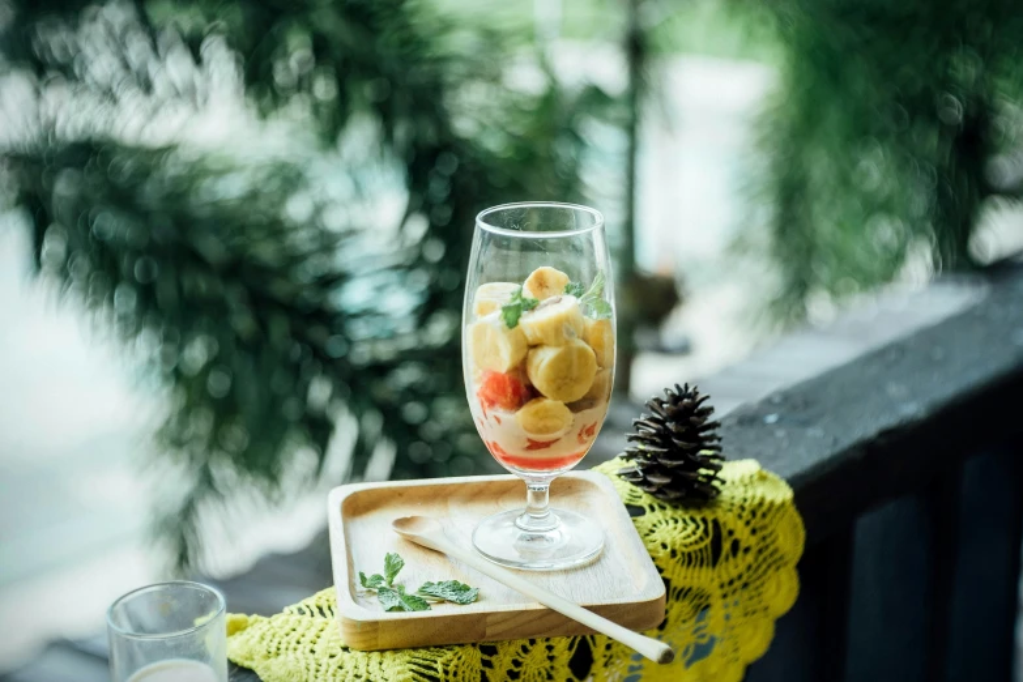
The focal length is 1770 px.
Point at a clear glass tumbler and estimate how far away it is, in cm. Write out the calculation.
Pixel: (538, 367)
Edges: (538, 203), (538, 568)
Apparent size = 568 - 203 = 365 px
True size ≈ 17.8 cm
Distance from the camera = focal length * true size / apparent size = 1770 * 17.8 / 365 = 86.3 cm
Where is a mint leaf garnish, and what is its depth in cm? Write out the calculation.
Pixel: (417, 599)
Edges: (359, 582), (476, 597)
Apparent size = sqrt((476 - 359)^2 + (597 - 582)^2) = 118 px
True size ≈ 5.5 cm
Distance from the camera = focal length * true size / apparent size = 1770 * 5.5 / 118 = 82.5 cm
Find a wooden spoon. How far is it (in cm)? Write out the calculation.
Pixel: (545, 597)
Edges: (396, 519), (670, 660)
Apparent size = sqrt((670 - 396)^2 + (660 - 519)^2) = 308 px
True size ≈ 14.4 cm
Distance from the camera = focal length * true size / apparent size = 1770 * 14.4 / 308 = 82.8 cm
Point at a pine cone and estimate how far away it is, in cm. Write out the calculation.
Pixel: (676, 448)
Edges: (673, 502), (678, 386)
Apparent size = sqrt((678 - 673)^2 + (502 - 386)^2) = 116 px
True size ≈ 6.1 cm
Distance from the camera = focal length * true size / apparent size = 1770 * 6.1 / 116 = 93.1 cm
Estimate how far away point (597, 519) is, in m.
0.927
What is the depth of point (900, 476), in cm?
105.4
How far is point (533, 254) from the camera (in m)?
0.863
